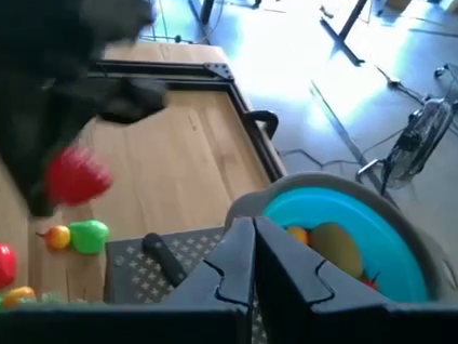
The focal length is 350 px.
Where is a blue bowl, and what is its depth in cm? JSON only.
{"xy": [307, 207], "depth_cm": 39.6}
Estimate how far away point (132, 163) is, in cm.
60.0
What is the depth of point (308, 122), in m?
2.34
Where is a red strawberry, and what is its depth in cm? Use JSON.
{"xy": [79, 179], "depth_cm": 18.0}
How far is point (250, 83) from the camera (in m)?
2.44
